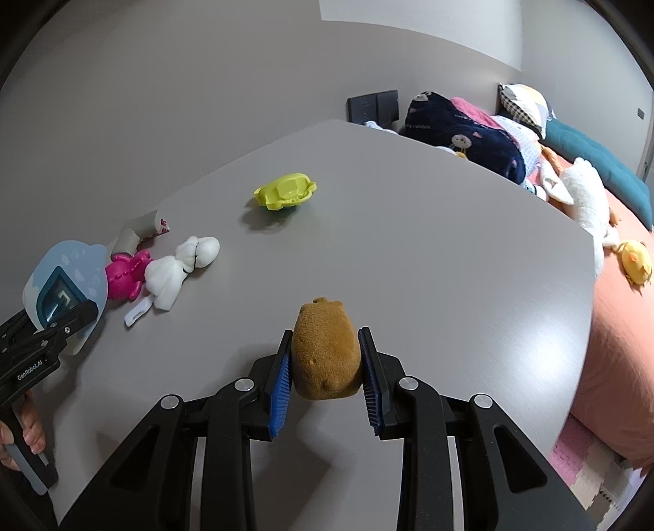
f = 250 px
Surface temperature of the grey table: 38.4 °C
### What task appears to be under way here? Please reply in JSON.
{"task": "picking up or moving a small fuzzy brown object with a gripper", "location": "above a grey table"}

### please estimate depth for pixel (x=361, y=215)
~228 mm

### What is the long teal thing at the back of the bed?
It looks like a long teal cushion or bolster.

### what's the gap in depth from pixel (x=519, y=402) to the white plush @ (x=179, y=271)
~73 mm

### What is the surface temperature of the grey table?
38.4 °C

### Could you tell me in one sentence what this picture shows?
A black two-fingered gripper holds a fuzzy brown object over a grey table with several small toy-like items on it, while a bed with bedding and plush toys stands behind.

